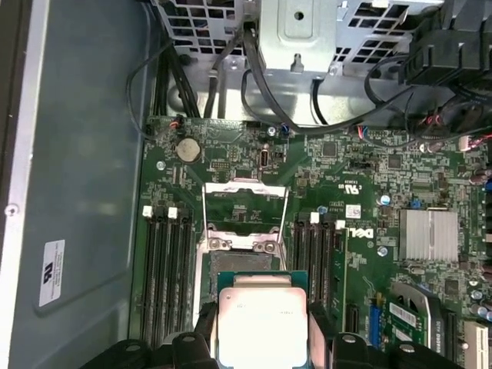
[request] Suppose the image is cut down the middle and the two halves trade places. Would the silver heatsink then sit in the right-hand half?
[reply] no
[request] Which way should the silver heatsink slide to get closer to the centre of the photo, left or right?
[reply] left
